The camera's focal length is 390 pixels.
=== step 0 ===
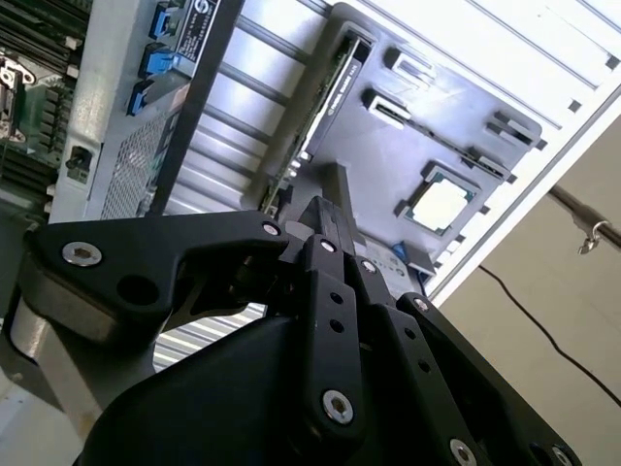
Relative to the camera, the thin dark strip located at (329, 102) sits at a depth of 26cm.
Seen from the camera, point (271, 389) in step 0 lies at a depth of 7cm.
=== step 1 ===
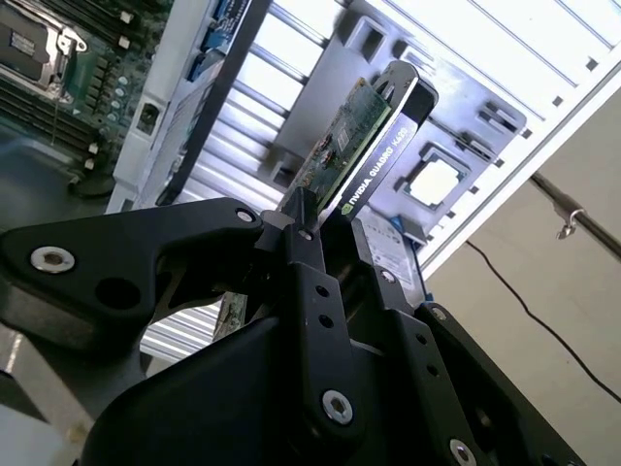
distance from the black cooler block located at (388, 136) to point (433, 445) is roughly 10cm
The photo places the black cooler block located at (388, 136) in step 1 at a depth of 13cm.
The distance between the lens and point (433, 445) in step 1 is 7cm.
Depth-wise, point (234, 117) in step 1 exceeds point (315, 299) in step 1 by 32cm.
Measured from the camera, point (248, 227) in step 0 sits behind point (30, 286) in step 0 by 4cm.
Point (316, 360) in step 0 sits 7cm from the camera.
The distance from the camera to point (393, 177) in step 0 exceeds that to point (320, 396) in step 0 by 31cm.
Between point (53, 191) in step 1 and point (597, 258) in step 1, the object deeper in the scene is point (597, 258) in step 1.
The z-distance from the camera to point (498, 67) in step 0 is 32cm.
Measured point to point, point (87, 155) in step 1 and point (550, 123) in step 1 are 49cm apart.
